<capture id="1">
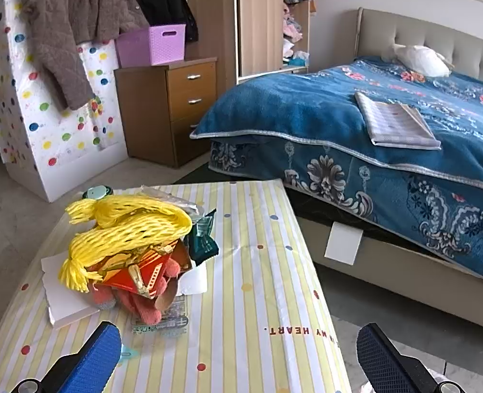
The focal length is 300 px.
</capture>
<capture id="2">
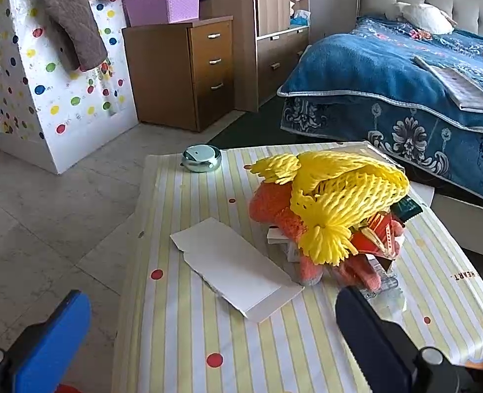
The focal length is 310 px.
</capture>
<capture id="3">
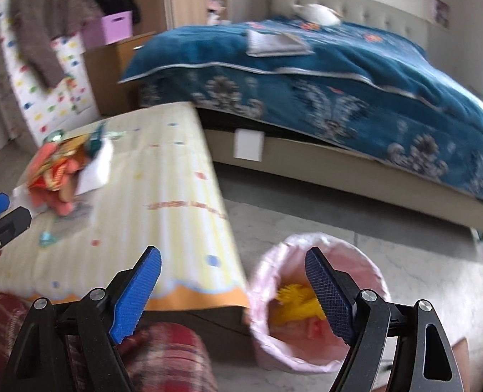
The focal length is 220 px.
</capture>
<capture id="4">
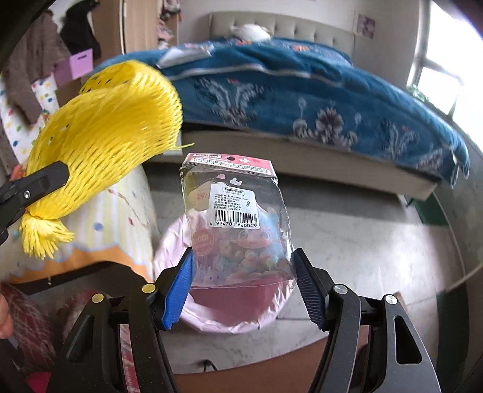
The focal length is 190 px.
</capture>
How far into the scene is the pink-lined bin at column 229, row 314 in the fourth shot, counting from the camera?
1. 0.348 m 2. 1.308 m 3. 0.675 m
1. 0.348 m

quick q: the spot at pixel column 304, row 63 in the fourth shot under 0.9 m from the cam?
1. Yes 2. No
1. Yes

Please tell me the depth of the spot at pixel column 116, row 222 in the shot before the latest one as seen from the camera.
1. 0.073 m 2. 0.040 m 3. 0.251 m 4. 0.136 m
3. 0.251 m

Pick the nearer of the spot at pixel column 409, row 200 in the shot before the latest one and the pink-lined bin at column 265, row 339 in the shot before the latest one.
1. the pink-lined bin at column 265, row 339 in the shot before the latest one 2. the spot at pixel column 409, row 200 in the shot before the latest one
1. the pink-lined bin at column 265, row 339 in the shot before the latest one

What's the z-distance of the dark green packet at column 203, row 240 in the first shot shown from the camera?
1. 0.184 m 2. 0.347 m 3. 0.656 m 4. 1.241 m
2. 0.347 m

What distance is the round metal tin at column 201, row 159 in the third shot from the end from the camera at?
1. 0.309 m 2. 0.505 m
2. 0.505 m

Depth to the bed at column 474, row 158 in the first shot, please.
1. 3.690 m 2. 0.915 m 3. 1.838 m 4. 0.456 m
4. 0.456 m

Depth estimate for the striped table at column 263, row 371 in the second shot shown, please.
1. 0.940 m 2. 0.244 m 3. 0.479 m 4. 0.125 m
2. 0.244 m

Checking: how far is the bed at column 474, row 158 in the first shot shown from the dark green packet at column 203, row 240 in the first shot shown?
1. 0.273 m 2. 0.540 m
2. 0.540 m

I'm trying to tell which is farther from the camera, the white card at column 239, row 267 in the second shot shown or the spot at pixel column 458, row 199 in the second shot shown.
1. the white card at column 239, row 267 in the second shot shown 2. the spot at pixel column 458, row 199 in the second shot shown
2. the spot at pixel column 458, row 199 in the second shot shown

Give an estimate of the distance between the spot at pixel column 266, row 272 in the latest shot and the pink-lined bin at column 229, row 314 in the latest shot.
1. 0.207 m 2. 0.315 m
2. 0.315 m

